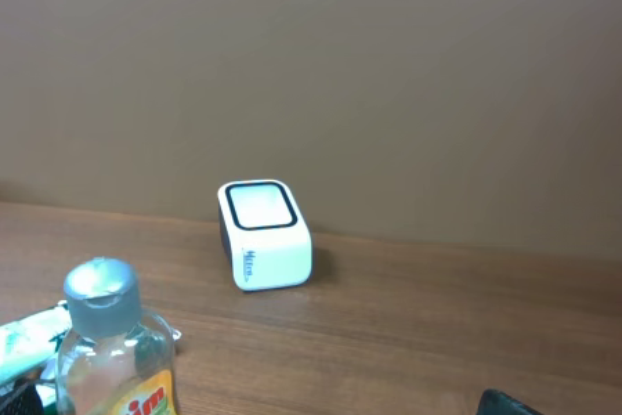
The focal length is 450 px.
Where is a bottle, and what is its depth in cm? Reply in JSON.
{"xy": [116, 393], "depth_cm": 20.0}
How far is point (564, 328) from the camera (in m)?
0.436
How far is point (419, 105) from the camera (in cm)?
53.5
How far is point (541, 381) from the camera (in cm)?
37.0
